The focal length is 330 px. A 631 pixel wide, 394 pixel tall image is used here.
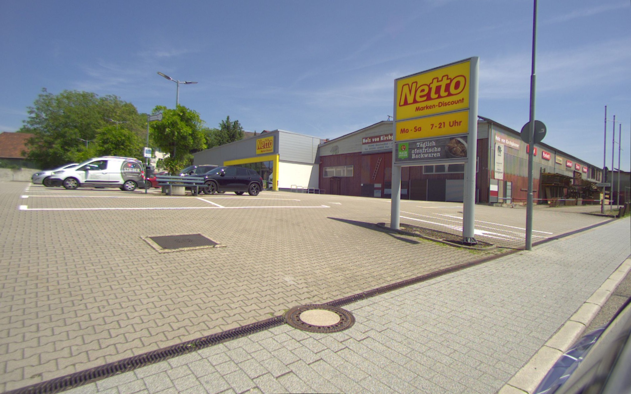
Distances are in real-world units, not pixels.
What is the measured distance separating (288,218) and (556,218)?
15.1 meters

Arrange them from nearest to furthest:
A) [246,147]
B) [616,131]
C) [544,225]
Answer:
1. [544,225]
2. [616,131]
3. [246,147]

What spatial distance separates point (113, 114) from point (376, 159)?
4787 centimetres

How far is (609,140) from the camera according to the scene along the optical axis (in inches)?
853

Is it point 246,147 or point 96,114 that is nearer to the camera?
point 246,147

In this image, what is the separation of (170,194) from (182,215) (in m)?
5.30

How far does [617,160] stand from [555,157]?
16.1 m

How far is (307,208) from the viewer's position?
12516mm

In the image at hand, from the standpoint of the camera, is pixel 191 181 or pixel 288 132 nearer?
pixel 191 181

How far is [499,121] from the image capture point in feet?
90.8

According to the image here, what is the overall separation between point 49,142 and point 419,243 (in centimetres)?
6781

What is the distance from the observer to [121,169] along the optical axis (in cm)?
1689

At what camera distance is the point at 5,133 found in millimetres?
66647

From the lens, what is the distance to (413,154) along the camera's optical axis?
32.2 feet

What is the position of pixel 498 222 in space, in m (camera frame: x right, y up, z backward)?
(7.69, -1.14, -13.43)

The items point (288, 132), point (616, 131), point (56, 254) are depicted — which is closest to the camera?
point (56, 254)

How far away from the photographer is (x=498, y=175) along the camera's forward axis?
89.9 feet

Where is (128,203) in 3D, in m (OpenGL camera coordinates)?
(-5.50, -0.30, -9.78)

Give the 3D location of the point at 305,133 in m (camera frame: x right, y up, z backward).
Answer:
(-0.69, 7.09, -40.21)

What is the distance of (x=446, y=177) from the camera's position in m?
29.9

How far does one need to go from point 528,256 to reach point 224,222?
7.25 m

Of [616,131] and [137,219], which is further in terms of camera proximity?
[616,131]

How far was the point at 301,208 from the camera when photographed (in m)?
12.4
